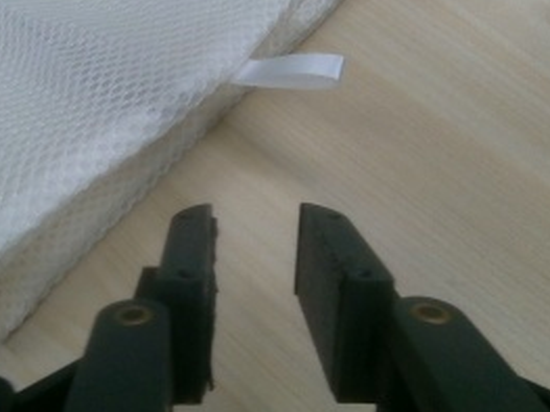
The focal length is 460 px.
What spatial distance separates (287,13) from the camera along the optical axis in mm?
173

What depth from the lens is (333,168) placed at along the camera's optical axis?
155 mm

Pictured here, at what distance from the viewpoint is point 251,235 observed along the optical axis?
0.15 m

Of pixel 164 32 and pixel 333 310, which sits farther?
pixel 164 32

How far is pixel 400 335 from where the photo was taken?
67 mm

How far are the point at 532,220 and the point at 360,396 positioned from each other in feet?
0.35

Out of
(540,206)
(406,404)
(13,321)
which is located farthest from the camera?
(540,206)

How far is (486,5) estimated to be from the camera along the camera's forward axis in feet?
0.59

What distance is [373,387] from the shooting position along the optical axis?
7.7 centimetres

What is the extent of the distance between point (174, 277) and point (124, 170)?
0.08 metres

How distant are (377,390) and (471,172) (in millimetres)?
106

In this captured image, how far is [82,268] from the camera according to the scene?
14.1 cm

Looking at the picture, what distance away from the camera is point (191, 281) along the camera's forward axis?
7.3cm

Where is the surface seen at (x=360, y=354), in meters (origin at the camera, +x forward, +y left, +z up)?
(0.076, -0.014, -0.024)

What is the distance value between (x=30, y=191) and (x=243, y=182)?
6.8 centimetres

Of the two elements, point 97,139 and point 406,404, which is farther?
point 97,139

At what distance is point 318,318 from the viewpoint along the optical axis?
8.6cm

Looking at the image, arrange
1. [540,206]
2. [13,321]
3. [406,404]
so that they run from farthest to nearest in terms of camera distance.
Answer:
[540,206] > [13,321] > [406,404]

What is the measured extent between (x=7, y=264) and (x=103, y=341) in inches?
3.48

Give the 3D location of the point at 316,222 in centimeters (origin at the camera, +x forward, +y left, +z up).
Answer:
(9.5, -0.8, -0.3)

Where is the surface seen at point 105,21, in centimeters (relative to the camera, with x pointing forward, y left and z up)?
(16.8, 6.5, 7.1)

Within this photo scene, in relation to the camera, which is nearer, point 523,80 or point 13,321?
point 13,321
